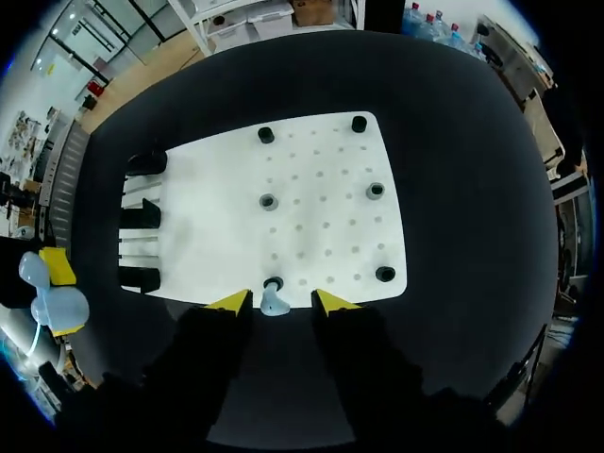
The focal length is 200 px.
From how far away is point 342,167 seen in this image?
0.488 ft

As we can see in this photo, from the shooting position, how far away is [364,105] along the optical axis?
0.160 meters

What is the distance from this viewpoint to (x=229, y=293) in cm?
14.8

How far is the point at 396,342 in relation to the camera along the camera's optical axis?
0.124 meters

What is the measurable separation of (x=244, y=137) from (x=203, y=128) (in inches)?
2.40

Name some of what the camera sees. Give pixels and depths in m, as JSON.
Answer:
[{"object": "black peg", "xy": [277, 282], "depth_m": 0.135}, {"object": "small pale blue earbud", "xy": [275, 304], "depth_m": 0.110}]

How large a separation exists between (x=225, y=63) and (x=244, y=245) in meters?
0.254

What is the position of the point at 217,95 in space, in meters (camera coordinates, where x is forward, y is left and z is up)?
(0.193, 0.086, 0.149)

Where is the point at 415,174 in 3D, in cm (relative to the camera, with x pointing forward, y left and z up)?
(14.2, -10.7, 3.9)

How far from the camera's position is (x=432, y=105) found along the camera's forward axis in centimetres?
14.8

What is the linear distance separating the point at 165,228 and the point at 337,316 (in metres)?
0.170

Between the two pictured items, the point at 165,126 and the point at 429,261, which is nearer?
the point at 429,261

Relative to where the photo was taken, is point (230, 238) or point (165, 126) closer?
point (230, 238)

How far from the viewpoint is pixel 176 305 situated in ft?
0.525

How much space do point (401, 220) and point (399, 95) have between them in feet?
0.441

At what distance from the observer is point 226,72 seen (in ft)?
0.659

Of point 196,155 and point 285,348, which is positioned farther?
point 196,155

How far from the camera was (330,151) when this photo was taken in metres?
0.152
